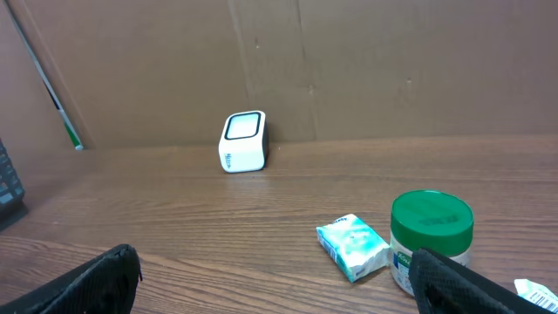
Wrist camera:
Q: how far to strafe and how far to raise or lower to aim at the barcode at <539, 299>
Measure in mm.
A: 196 mm to the right; 114 mm down
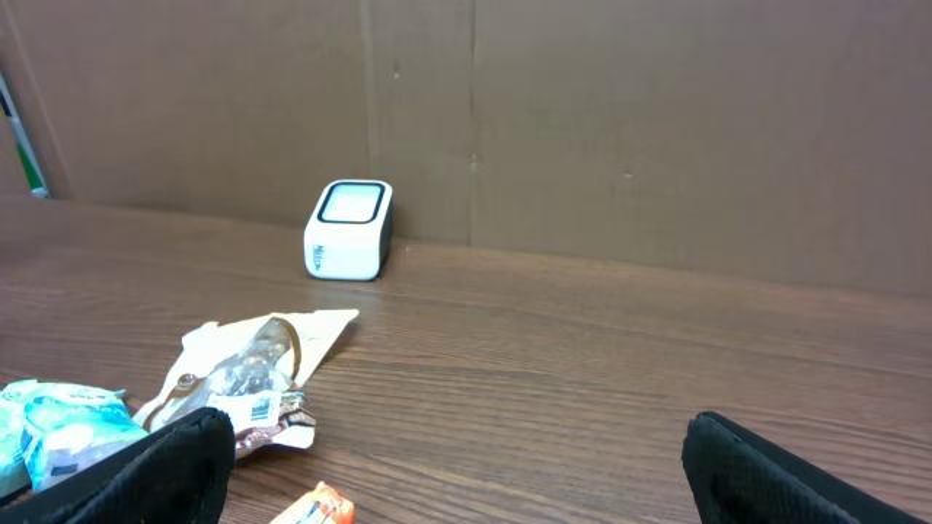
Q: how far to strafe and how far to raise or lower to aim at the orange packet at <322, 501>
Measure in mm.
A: 70 mm to the left; 136 mm down
